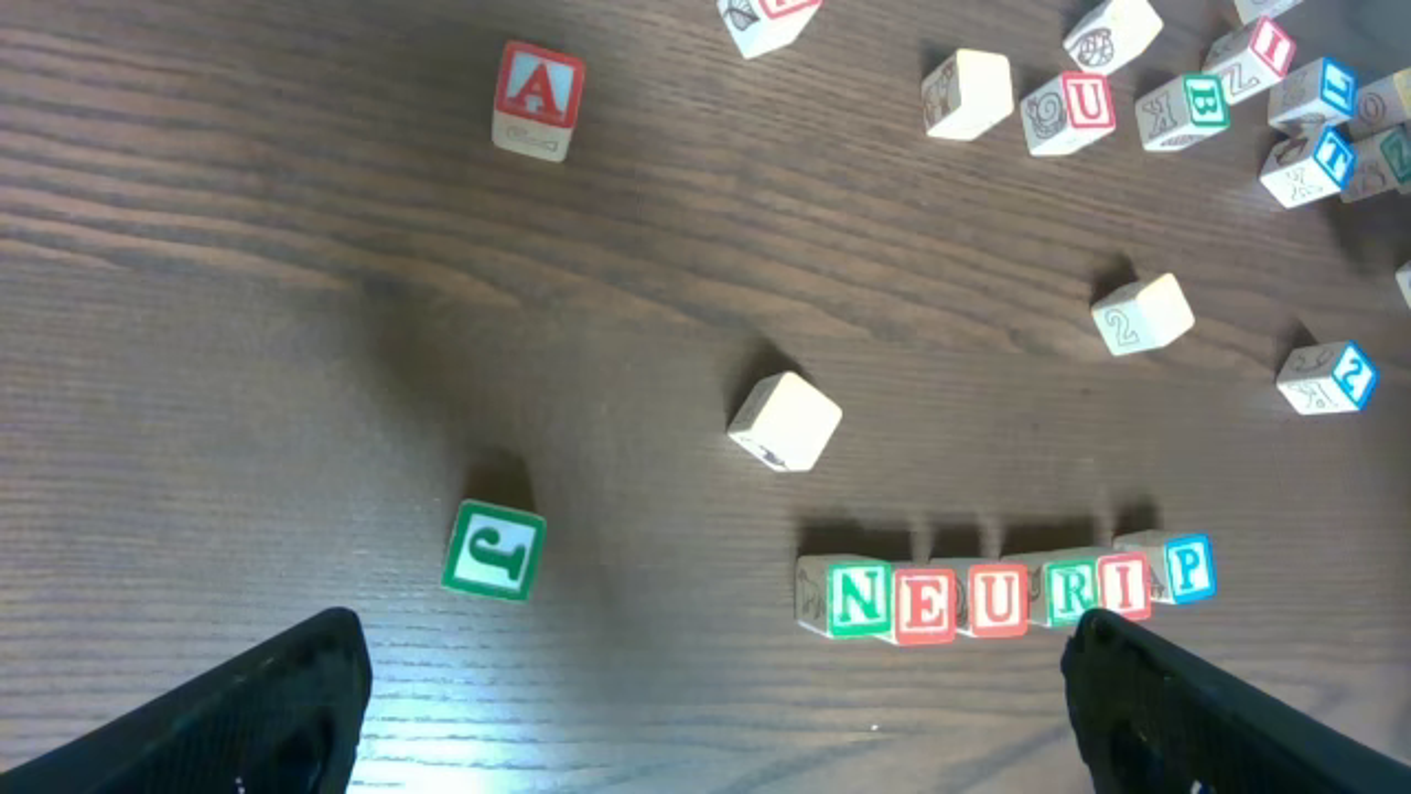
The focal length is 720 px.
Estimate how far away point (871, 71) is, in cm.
35.5
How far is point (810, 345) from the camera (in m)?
0.328
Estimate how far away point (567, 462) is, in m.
0.288
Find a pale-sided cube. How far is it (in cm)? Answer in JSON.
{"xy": [966, 89], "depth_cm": 33.4}
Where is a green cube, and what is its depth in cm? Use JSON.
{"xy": [497, 539], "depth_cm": 24.8}
